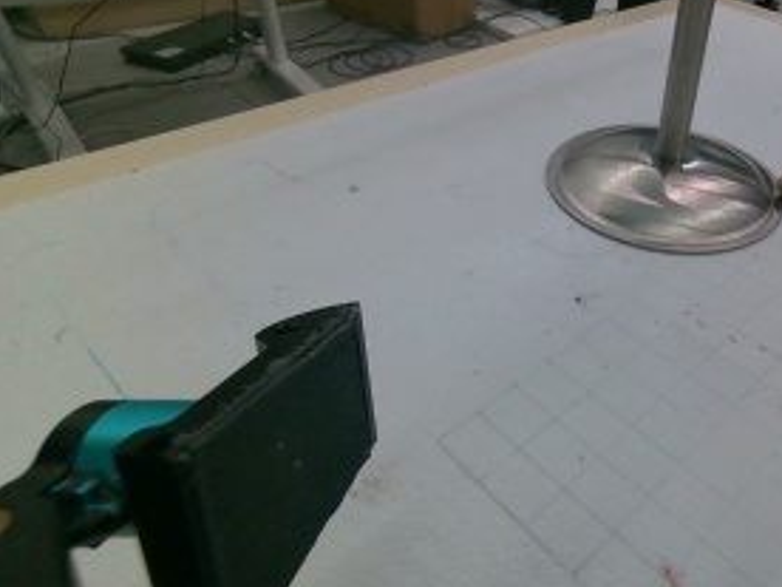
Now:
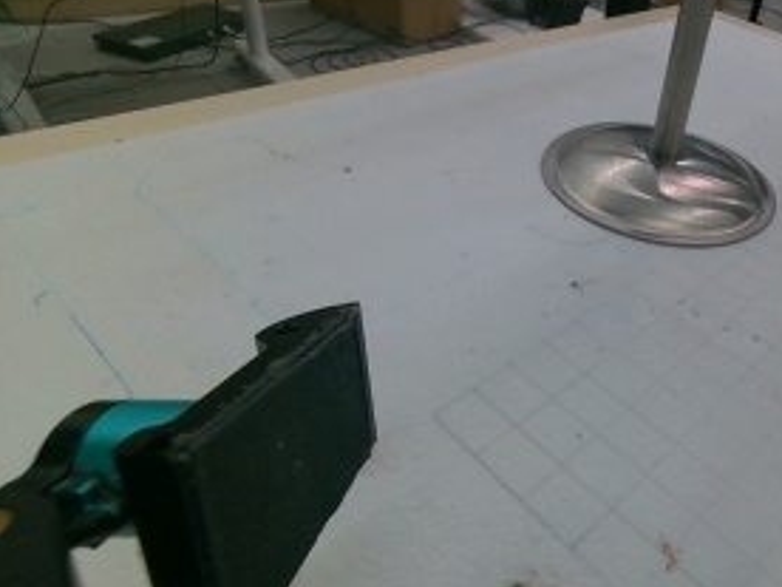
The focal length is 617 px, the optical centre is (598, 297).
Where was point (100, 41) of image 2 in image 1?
[127, 53]
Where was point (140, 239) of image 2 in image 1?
[154, 271]
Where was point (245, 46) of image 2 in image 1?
[264, 52]
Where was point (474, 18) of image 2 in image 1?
[488, 11]
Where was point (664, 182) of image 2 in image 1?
[670, 187]
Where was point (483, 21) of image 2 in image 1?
[497, 13]
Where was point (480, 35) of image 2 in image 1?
[494, 28]
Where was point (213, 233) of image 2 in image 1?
[224, 262]
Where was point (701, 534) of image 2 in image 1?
[703, 557]
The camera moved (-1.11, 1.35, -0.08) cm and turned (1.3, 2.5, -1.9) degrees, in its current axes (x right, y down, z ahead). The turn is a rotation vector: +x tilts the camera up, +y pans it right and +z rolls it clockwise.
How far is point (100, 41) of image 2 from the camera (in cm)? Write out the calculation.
Match in image 1: (127, 53)
Lens distortion: small
Corrected for the turn = (127, 53) rotated by (-1.3, -2.5, 1.9) degrees = (96, 45)
Shift in x = 96 - 100 = -4 px, too small to triangulate
Estimated depth ≈ 179.0 cm
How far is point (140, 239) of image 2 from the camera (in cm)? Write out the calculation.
Match in image 1: (154, 271)
Lens distortion: small
Corrected for the turn = (154, 271) rotated by (-1.3, -2.5, 1.9) degrees = (113, 269)
Shift in y = 269 - 239 = 30 px
Pixels from centre = 269 - 297 = -28 px
Depth = (focal length × move down - pixels from centre × move ahead) / shift = (617 × 1.35 - (-28) × (-0.08)) / 30 = (832.95 - 2.24) / 30 = 830.71 / 30 = 27.7 cm
